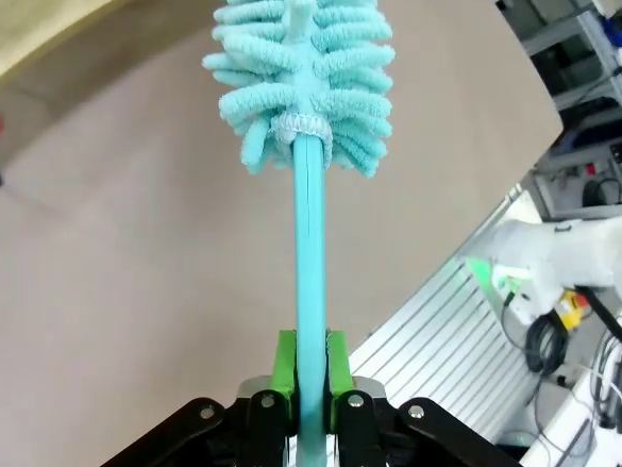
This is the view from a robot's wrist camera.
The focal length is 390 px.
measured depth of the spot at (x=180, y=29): 39.4 centimeters
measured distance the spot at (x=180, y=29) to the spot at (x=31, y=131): 20.7 centimeters
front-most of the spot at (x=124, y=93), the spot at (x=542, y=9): the spot at (x=124, y=93)
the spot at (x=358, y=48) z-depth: 12.9 centimeters
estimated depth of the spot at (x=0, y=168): 32.1 centimeters
